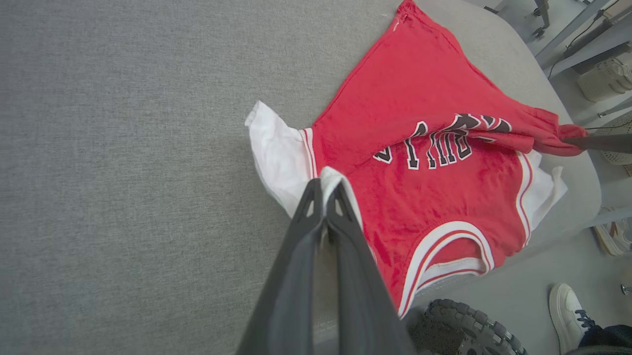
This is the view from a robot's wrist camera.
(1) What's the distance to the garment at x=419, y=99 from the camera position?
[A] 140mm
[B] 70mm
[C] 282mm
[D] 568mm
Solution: C
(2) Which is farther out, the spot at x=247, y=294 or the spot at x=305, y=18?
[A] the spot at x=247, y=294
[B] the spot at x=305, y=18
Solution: B
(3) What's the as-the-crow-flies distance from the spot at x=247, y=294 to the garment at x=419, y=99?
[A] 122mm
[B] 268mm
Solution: B
